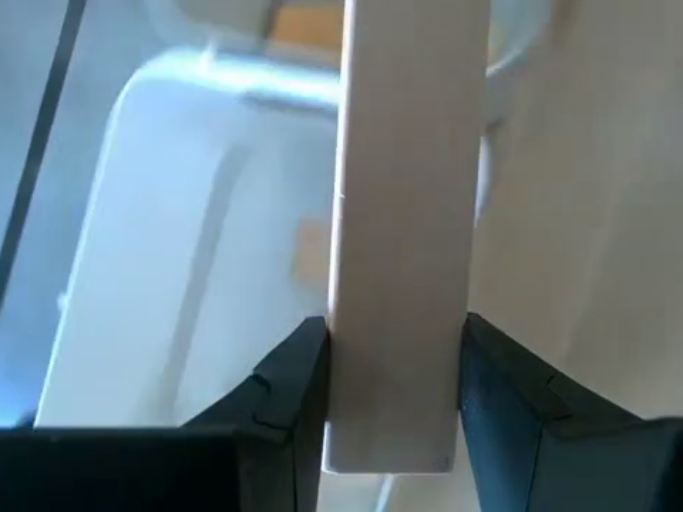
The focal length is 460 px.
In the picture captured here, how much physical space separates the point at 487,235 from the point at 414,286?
12.5 cm

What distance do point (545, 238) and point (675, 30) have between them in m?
0.100

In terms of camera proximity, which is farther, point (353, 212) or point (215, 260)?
point (215, 260)

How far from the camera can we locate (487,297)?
0.206m

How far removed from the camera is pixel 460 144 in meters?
0.093

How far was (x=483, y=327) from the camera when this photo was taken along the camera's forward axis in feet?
0.311

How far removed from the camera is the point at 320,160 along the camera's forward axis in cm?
23.2

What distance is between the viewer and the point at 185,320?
25.3cm

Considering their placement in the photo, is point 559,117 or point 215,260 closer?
point 559,117

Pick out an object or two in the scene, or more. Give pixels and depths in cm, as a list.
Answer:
- plain light-wood bar (406, 171): 9.3 cm

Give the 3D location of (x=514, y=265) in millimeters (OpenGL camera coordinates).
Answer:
(77, -4, -203)

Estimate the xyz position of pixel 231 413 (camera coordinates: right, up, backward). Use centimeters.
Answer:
(-1.5, -2.1, -6.3)

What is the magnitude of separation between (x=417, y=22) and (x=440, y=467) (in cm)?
9.3

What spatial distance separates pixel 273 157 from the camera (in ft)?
0.792

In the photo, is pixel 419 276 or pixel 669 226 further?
pixel 669 226

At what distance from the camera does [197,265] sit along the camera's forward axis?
251 mm

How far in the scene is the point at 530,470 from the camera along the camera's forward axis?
0.065 metres

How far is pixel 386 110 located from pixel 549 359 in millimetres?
150
